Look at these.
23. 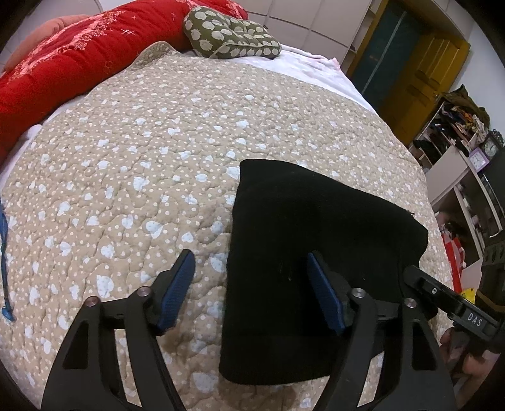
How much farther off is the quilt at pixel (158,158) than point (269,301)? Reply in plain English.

The quilt at pixel (158,158) sits deeper in the scene than point (269,301), by 0.08 metres.

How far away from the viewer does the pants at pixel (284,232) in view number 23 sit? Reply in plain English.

Looking through the camera, the pants at pixel (284,232) in view number 23 is about 0.12 metres away.

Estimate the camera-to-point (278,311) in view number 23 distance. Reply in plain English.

Measured from the camera, point (278,311) in view number 23 is 0.10 metres away.

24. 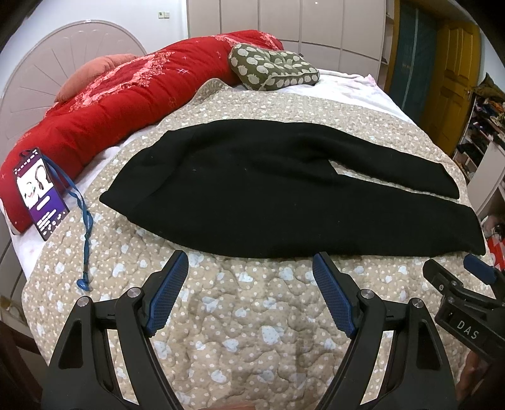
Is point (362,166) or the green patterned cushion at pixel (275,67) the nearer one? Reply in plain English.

Between point (362,166) and the green patterned cushion at pixel (275,67), the lens is nearest to point (362,166).

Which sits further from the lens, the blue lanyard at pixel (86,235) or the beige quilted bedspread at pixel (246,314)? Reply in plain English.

Comparing how far the beige quilted bedspread at pixel (246,314) and the blue lanyard at pixel (86,235) are from the camera, the farther is the blue lanyard.

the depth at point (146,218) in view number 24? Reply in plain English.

Looking through the camera, point (146,218) in view number 24 is about 0.18 metres away.

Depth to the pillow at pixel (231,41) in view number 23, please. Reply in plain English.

The pillow at pixel (231,41) in view number 23 has a depth from the camera of 0.42 metres.

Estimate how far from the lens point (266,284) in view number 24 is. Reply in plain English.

The camera is separated from point (266,284) in view number 24 by 0.17 metres.

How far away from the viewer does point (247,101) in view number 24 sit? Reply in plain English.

The depth of point (247,101) in view number 24 is 0.48 metres.

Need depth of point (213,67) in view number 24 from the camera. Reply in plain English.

In camera coordinates, point (213,67) in view number 24 has a depth of 0.51 metres.

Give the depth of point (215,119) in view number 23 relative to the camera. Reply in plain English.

Point (215,119) in view number 23 has a depth from the camera of 0.25 metres.

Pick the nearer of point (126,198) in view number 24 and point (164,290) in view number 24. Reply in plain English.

Between point (164,290) in view number 24 and point (126,198) in view number 24, the nearer to the camera turns out to be point (164,290) in view number 24.

